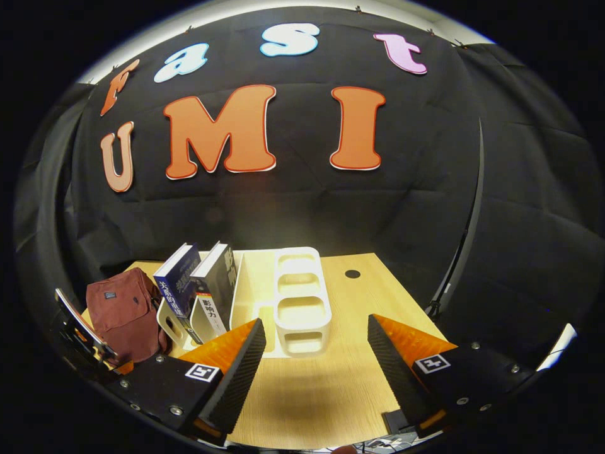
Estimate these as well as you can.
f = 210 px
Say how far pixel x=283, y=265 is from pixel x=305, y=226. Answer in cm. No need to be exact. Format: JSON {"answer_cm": 25}
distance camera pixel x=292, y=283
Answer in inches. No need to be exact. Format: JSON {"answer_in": 16}
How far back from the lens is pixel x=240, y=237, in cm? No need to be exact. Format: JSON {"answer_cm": 67}
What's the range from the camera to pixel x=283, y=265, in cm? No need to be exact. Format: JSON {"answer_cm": 46}
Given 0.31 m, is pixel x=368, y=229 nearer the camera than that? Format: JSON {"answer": false}
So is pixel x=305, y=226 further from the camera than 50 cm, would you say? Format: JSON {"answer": true}
